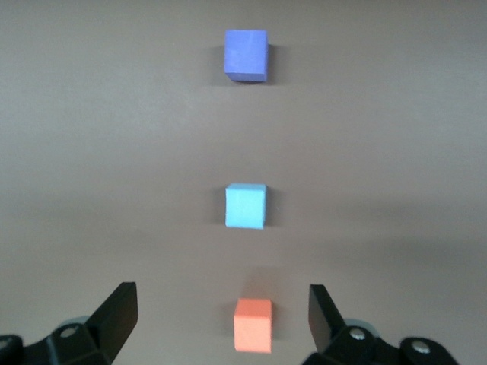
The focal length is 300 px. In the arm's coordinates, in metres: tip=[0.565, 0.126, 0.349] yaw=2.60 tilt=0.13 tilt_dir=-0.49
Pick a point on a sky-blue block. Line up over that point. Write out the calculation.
Sky-blue block: at (246, 198)
Spot straight below the gripper: (261, 199)
Error right in the image: about -0.023 m
Error up in the image: about 0.002 m
Image right, in the arm's axes = (cos(yaw), sin(yaw)) = (cos(2.60), sin(2.60)) = (-0.857, 0.516)
Image up, in the arm's axes = (-sin(yaw), cos(yaw)) = (-0.516, -0.857)
Move = error right * image right + error up * image up = -0.023 * (-0.857, 0.516) + 0.002 * (-0.516, -0.857) = (0.019, -0.014) m
Goal = tip + move = (0.565, 0.126) + (0.019, -0.014) = (0.584, 0.112) m
Distance to move = sqrt(0.019^2 + (-0.014)^2) = 0.024 m
Lined up to begin with (within 0.02 m)? 0.024 >= 0.02, so no
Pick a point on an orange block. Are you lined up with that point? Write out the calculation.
Orange block: at (253, 315)
Spot straight below the gripper: (261, 199)
Error right in the image: about -0.017 m
Error up in the image: about -0.206 m
Image right, in the arm's axes = (cos(yaw), sin(yaw)) = (cos(2.60), sin(2.60)) = (-0.857, 0.516)
Image up, in the arm's axes = (-sin(yaw), cos(yaw)) = (-0.516, -0.857)
Move = error right * image right + error up * image up = -0.017 * (-0.857, 0.516) + (-0.206) * (-0.516, -0.857) = (0.121, 0.168) m
Goal = tip + move = (0.565, 0.126) + (0.121, 0.168) = (0.686, 0.294) m
Distance to move = sqrt(0.121^2 + 0.168^2) = 0.207 m
Lined up (within 0.02 m)? 0.207 >= 0.02, so no
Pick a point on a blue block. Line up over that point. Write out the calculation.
Blue block: at (246, 46)
Spot straight below the gripper: (261, 199)
Error right in the image: about -0.022 m
Error up in the image: about 0.224 m
Image right, in the arm's axes = (cos(yaw), sin(yaw)) = (cos(2.60), sin(2.60)) = (-0.857, 0.516)
Image up, in the arm's axes = (-sin(yaw), cos(yaw)) = (-0.516, -0.857)
Move = error right * image right + error up * image up = -0.022 * (-0.857, 0.516) + 0.224 * (-0.516, -0.857) = (-0.097, -0.203) m
Goal = tip + move = (0.565, 0.126) + (-0.097, -0.203) = (0.468, -0.077) m
Distance to move = sqrt((-0.097)^2 + (-0.203)^2) = 0.225 m
Lined up to begin with (within 0.02 m)? 0.225 >= 0.02, so no
